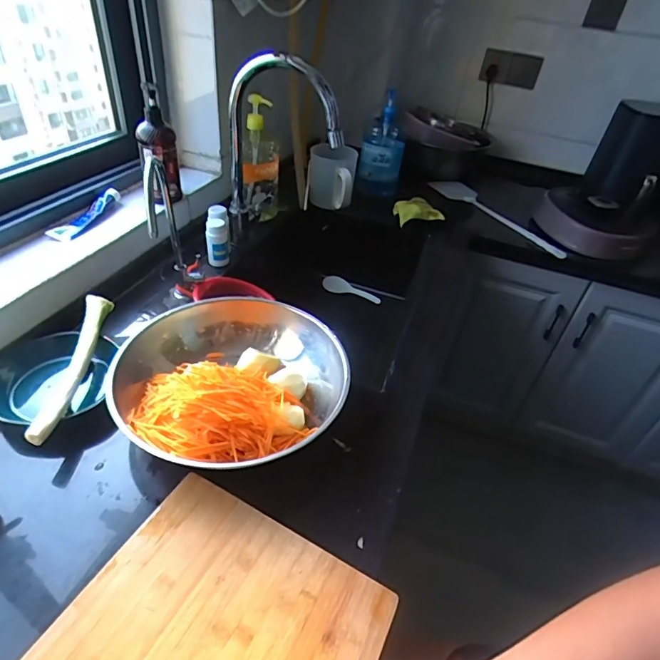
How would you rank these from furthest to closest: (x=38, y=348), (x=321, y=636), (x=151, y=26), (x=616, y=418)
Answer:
(x=616, y=418) > (x=151, y=26) > (x=38, y=348) > (x=321, y=636)

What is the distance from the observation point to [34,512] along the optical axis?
50.9 centimetres

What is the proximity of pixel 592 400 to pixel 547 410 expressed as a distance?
0.17 meters

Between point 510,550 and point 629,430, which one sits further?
point 510,550

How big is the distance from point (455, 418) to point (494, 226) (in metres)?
0.66

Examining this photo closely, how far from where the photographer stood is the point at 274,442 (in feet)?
1.88

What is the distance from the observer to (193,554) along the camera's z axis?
1.507 feet

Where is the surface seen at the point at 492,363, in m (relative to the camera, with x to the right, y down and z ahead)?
(0.486, 0.099, 1.331)

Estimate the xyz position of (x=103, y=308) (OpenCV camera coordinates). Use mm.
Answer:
(-354, -34, 699)

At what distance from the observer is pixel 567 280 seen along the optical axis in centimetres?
116.1

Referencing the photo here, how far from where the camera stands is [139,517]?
0.51 meters

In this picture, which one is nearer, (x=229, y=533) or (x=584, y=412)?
(x=229, y=533)

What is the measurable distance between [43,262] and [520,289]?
108.8 cm

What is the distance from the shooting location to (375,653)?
409 millimetres

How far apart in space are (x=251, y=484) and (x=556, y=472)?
1391 mm

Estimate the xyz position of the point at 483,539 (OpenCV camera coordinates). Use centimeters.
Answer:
(62.1, 84.6, 180.6)

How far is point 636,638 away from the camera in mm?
271

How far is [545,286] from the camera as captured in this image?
46.59 inches

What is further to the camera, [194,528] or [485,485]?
[485,485]

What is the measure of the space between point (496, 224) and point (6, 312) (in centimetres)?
118.1

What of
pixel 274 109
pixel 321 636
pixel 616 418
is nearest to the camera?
pixel 321 636

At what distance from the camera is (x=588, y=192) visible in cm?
120.6

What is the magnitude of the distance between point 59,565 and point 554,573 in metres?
1.90
